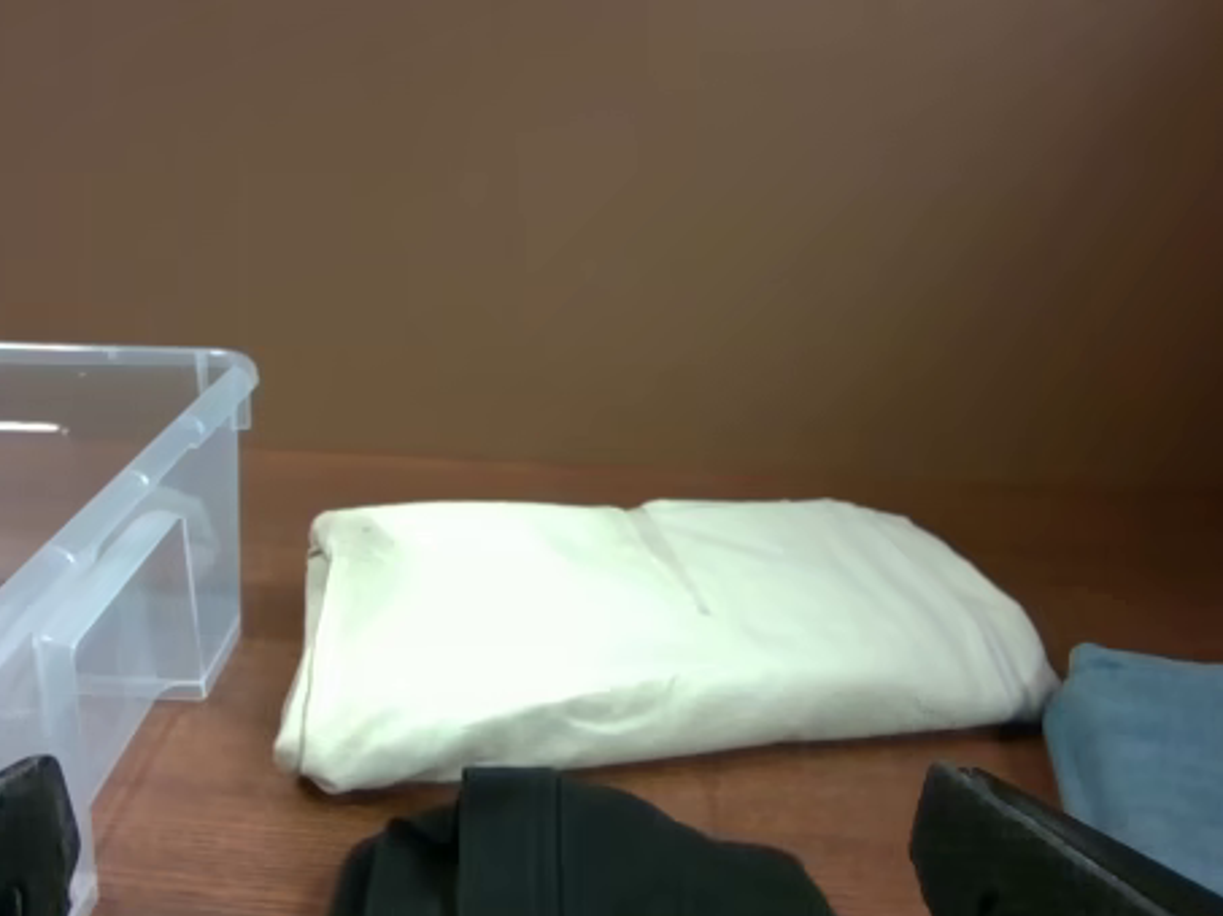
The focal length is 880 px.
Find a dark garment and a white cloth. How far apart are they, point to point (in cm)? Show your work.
Dark garment: pixel (538, 879), depth ≈ 25.0 cm
White cloth: pixel (544, 636), depth ≈ 37.0 cm
Offset across the image ≈ 4.9 cm
Depth offset = 37.0 − 25.0 = 12.0 cm
Straight-line distance = √(offset across the image² + depth offset²) = √(4.9² + 12.0²) = 13.0 cm
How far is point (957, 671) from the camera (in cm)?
38.1
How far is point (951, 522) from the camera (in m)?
0.566
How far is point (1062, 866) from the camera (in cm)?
7.2
